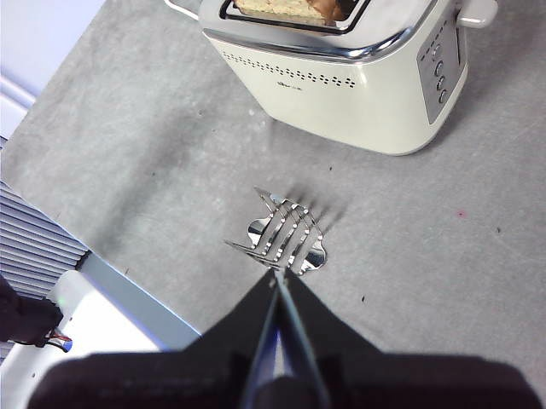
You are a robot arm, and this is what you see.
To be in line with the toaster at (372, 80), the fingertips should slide 3.0 inches to the right.
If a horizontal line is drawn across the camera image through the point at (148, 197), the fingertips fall below it.
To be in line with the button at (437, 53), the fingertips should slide 5.3 inches to the right.
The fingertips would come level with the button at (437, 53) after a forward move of 9.9 inches.
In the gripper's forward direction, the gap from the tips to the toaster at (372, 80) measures 9.1 inches.
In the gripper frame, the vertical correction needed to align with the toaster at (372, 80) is 2.0 inches up.
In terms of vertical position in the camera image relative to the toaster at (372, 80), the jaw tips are further down.
